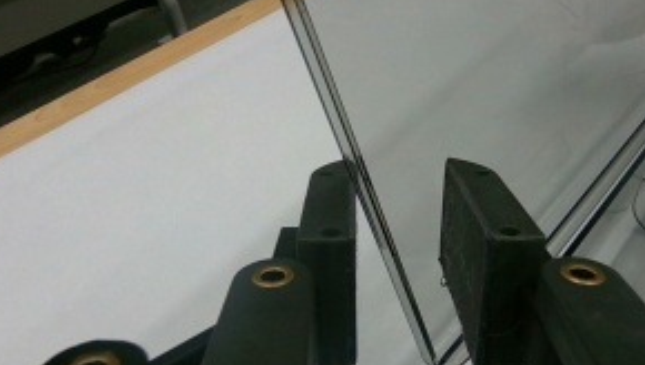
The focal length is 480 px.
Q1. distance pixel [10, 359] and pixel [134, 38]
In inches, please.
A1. ~74.9 inches

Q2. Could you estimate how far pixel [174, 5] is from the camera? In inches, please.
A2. I'd say 65.9 inches.

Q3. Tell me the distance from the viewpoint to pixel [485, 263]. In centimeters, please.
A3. The depth is 7.3 centimeters.

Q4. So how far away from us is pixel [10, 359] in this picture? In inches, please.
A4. The depth is 7.4 inches.

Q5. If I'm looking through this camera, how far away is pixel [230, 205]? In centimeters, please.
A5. It's about 23.3 centimeters away.

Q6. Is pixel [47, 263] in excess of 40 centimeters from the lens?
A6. no

